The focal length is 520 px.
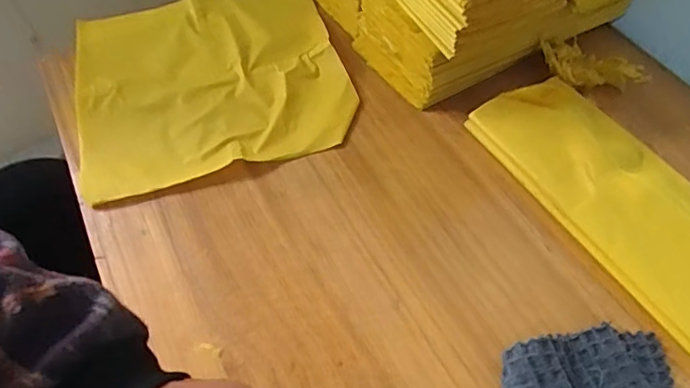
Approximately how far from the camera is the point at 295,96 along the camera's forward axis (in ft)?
1.96

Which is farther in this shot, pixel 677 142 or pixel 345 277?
pixel 677 142

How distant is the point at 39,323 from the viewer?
0.968ft

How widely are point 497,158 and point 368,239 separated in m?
0.16

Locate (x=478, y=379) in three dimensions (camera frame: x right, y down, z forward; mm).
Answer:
(105, 146, 395)

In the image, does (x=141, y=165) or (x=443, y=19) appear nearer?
(x=443, y=19)

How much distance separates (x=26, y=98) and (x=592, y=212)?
1064 mm

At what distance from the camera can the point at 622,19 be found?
27.69 inches

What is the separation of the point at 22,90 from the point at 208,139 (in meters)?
0.71

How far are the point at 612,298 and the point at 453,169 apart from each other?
18.8cm

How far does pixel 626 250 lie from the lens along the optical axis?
437mm

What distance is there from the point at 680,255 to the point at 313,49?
0.45 meters

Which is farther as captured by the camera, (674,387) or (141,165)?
(141,165)

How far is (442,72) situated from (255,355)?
0.33 meters

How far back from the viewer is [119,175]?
53.1 cm

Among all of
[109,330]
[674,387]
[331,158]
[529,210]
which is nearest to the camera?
[109,330]

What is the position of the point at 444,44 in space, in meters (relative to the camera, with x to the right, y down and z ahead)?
(0.097, -0.145, 0.500)

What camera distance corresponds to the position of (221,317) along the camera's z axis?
435 mm

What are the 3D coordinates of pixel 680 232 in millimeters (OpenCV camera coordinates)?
(296, 33, 430)

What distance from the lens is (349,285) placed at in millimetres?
444

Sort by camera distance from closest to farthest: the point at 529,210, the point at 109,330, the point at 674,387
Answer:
the point at 109,330 < the point at 674,387 < the point at 529,210

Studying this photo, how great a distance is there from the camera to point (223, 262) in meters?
0.47

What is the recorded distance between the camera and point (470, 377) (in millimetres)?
395
